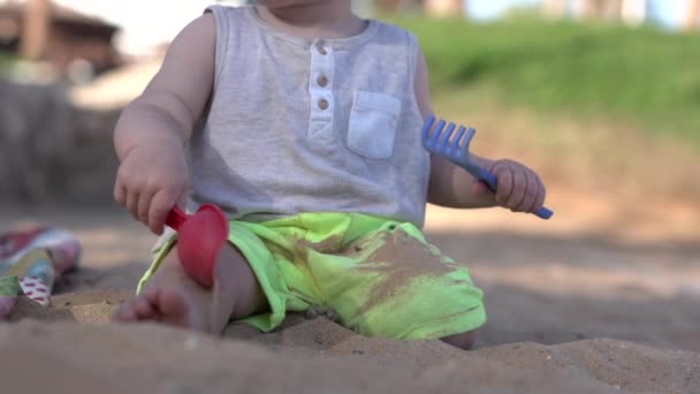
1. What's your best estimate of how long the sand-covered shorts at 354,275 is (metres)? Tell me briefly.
0.34 meters end to end.
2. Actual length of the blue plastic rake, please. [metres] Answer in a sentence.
It's about 0.16 meters long.
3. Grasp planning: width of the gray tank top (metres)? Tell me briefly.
About 0.23 meters, judging by the image.
